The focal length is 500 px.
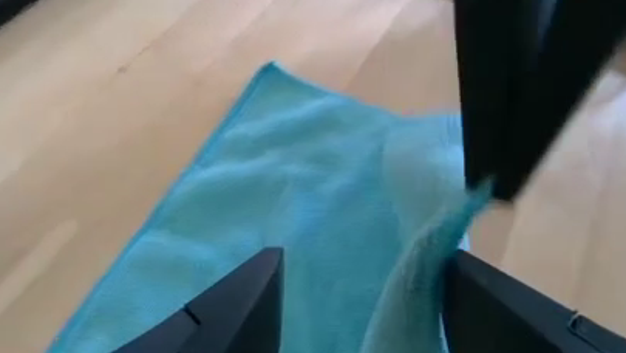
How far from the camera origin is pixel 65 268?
10.45 inches

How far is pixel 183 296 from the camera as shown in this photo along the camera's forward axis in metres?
0.262

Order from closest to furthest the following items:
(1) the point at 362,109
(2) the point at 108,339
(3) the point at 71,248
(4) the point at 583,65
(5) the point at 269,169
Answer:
(4) the point at 583,65 < (2) the point at 108,339 < (3) the point at 71,248 < (5) the point at 269,169 < (1) the point at 362,109

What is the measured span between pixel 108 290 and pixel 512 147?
229 millimetres

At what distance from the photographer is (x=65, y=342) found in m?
0.243

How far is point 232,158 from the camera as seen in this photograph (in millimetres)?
315

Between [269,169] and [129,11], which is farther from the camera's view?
[129,11]

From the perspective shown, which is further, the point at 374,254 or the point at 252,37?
the point at 252,37

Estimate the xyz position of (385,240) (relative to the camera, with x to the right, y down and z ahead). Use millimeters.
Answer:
(42, 37, 291)

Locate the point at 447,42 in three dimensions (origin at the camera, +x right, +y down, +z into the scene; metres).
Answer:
(0.108, -0.107, 0.400)

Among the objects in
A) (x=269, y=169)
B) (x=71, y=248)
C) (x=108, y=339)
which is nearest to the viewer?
(x=108, y=339)

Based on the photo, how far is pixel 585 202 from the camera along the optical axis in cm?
32.3

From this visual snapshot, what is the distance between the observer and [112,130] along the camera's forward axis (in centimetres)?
32.1

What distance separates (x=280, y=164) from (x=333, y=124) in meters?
0.049

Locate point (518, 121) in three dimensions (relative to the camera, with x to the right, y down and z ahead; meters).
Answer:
(0.038, -0.010, 0.093)

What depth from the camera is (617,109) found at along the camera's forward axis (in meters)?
0.374

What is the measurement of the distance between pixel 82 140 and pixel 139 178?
0.160 ft

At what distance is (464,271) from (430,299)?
0.078ft

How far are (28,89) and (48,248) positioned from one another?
126 millimetres

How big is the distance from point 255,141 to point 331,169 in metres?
0.052

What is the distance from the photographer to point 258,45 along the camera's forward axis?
379 millimetres

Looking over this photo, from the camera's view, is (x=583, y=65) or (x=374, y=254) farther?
(x=374, y=254)

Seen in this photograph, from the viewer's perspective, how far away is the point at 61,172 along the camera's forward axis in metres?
0.300
